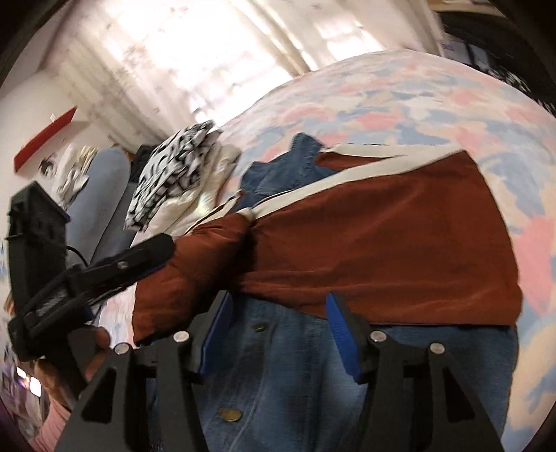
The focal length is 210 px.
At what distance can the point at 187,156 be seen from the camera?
0.432 m

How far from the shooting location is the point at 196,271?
0.246m

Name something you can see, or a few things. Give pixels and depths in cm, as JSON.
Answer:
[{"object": "denim jacket", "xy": [295, 376], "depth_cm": 16.9}]

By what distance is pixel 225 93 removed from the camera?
1114 millimetres

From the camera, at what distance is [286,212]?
0.285m

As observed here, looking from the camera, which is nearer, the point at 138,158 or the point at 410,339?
the point at 410,339

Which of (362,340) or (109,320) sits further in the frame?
(109,320)

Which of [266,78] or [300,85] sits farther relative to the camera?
[266,78]

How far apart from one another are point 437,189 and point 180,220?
51.8cm

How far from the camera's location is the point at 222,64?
36.94 inches

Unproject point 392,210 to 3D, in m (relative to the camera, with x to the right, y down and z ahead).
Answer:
(0.126, -0.032, 0.212)

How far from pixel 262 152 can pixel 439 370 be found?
56.2 cm

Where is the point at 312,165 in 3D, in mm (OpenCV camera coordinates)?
(57, -124, 344)

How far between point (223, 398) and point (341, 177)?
1.017ft

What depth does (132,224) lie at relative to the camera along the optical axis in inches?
19.69

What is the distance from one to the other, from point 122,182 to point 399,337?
1.156 metres

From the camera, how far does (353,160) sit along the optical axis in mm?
310

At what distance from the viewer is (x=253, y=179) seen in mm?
421
